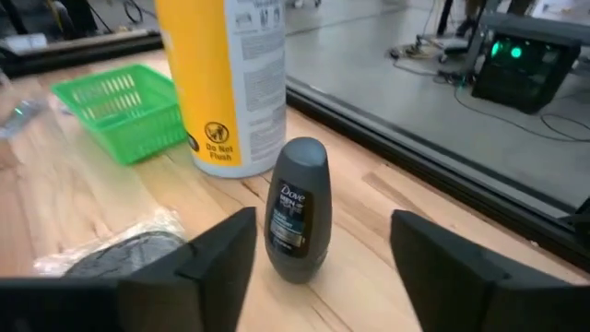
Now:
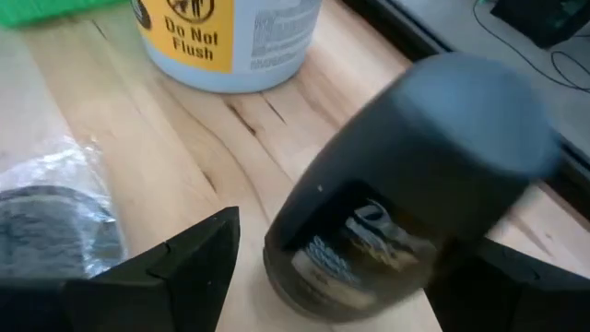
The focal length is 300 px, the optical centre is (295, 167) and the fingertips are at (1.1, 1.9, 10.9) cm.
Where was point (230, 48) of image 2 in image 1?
[239, 152]
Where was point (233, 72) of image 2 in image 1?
[243, 165]
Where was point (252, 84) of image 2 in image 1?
[254, 170]
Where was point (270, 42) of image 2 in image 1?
[260, 146]
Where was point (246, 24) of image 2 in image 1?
[245, 139]
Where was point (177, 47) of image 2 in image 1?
[212, 157]
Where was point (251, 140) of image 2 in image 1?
[256, 199]
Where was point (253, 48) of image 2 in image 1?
[251, 150]
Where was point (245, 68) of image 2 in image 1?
[249, 161]
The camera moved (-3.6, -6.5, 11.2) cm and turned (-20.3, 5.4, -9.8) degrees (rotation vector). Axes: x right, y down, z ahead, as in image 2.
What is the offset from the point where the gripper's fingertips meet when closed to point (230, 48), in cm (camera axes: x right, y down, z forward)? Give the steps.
Same point in image 1: (239, 152)
Lens distortion: small
Without the rotation = (239, 152) rotated by (20.3, -5.4, 9.8) degrees = (216, 24)
Shift in y = 24 - 48 = -24 px
Pixels from centre = 24 - 167 = -143 px
Depth = (focal length * move down - pixels from centre * move ahead) / shift = (300 * (-6.5) - (-143) * 11.2) / (-24) = (-1950 - (-1601.6)) / (-24) = -348.4 / (-24) = 14.5 cm
Right of the camera = (x - centre x) * depth / focal length = (230 - 295) * 14.5 / 300 = -3.1 cm
Down from the camera = (y - centre y) * depth / focal length = (48 - 167) * 14.5 / 300 = -5.8 cm
From the fingertips = (right, down, depth) - fingertips = (-3.1, -5.8, 14.5) - (1.1, 1.9, 10.9) = (-4.2, -7.7, 3.6) cm
Is that point where the fingertips would close? no
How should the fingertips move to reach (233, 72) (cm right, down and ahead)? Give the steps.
Same point in image 1: (243, 165)
Lens distortion: small
Without the rotation = (243, 165) rotated by (20.3, -5.4, 9.8) degrees = (219, 40)
Shift in y = 40 - 72 = -32 px
Pixels from centre = 40 - 167 = -127 px
Depth = (focal length * move down - pixels from centre * move ahead) / shift = (300 * (-6.5) - (-127) * 11.2) / (-32) = (-1950 - (-1422.4)) / (-32) = -527.6 / (-32) = 16.5 cm
Right of the camera = (x - centre x) * depth / focal length = (233 - 295) * 16.5 / 300 = -3.4 cm
Down from the camera = (y - centre y) * depth / focal length = (72 - 167) * 16.5 / 300 = -5.2 cm
From the fingertips = (right, down, depth) - fingertips = (-3.4, -5.2, 16.5) - (1.1, 1.9, 10.9) = (-4.5, -7.1, 5.6) cm
Is that point where the fingertips would close? no
